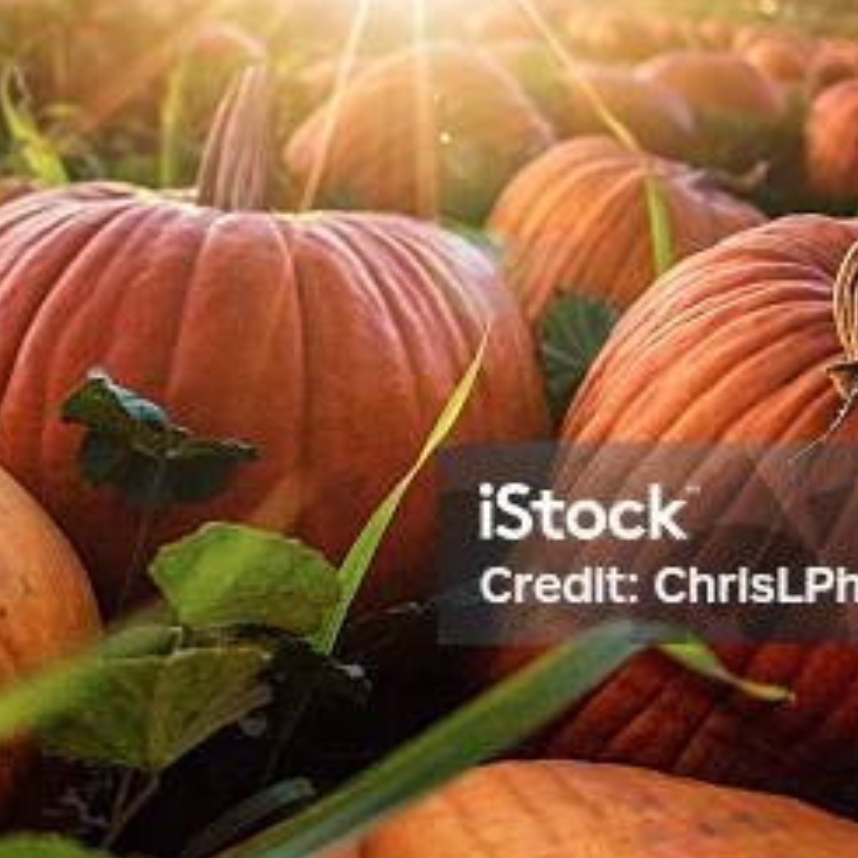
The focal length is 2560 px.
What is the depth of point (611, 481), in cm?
135.2
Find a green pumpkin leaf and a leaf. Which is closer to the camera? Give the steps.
Green pumpkin leaf: at (159, 705), depth ≈ 106.3 cm
Leaf: at (425, 761), depth ≈ 82.9 cm
Comparison: 82.9 < 106.3
Closer to the camera: leaf
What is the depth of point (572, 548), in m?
1.356
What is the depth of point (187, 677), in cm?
104.8
